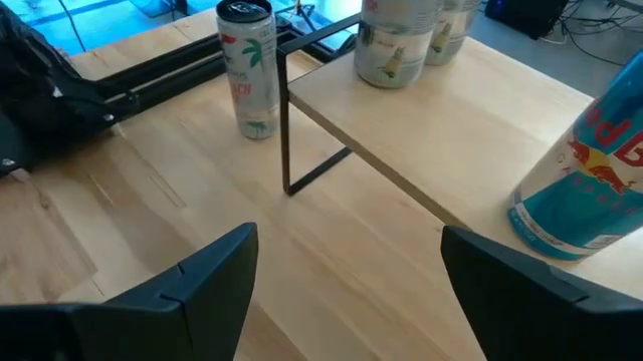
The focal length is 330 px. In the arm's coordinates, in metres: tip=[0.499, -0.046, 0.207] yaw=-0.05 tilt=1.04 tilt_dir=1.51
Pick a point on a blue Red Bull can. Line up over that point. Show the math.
Blue Red Bull can: pixel (577, 197)
Where the gripper would land: (335, 359)
Offset right in the picture ≈ 0.106 m
Offset up in the picture ≈ 0.034 m
Picture right, in the arm's axes = (cos(yaw), sin(yaw)) = (cos(-0.05), sin(-0.05)) = (0.999, -0.050)
Picture up, in the arm's axes = (-sin(yaw), cos(yaw)) = (0.050, 0.999)
Move = offset right × picture right + offset up × picture up = 0.106 × (0.999, -0.050) + 0.034 × (0.050, 0.999) = (0.108, 0.029) m
Goal = tip + move = (0.499, -0.046) + (0.108, 0.029) = (0.607, -0.017) m
Distance to move = √(0.108² + 0.029²) = 0.112 m
Lined up to begin with (within 0.02 m)? 0.112 ≥ 0.02, so no
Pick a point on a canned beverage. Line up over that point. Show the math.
Canned beverage: pixel (244, 16)
Where the gripper would land: (335, 359)
Offset right in the picture ≈ -0.090 m
Offset up in the picture ≈ 0.261 m
Picture right, in the arm's axes = (cos(yaw), sin(yaw)) = (cos(-0.05), sin(-0.05)) = (0.999, -0.050)
Picture up, in the arm's axes = (-sin(yaw), cos(yaw)) = (0.050, 0.999)
Move = offset right × picture right + offset up × picture up = -0.090 × (0.999, -0.050) + 0.261 × (0.050, 0.999) = (-0.077, 0.265) m
Goal = tip + move = (0.499, -0.046) + (-0.077, 0.265) = (0.422, 0.219) m
Distance to move = √((-0.077)² + 0.265²) = 0.276 m
Lined up to begin with (within 0.02 m)? 0.276 ≥ 0.02, so no
